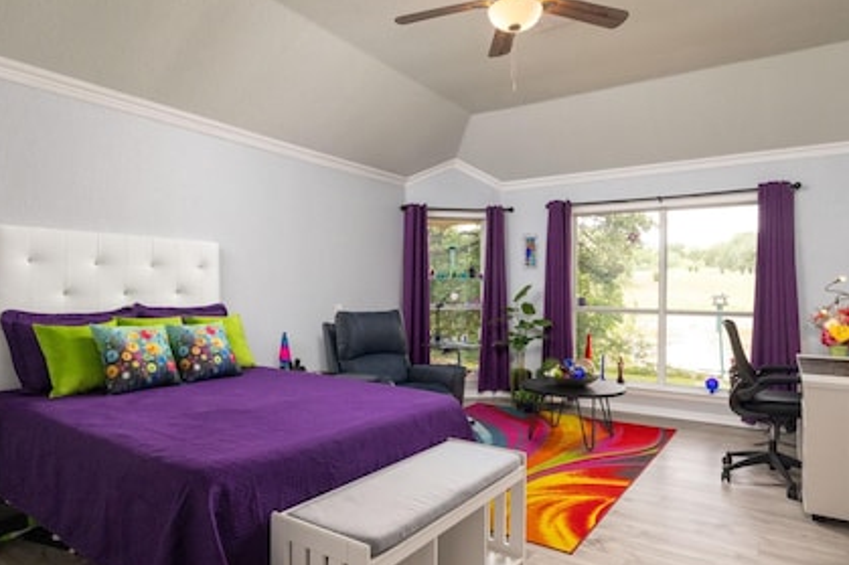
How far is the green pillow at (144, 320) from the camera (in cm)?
311.7
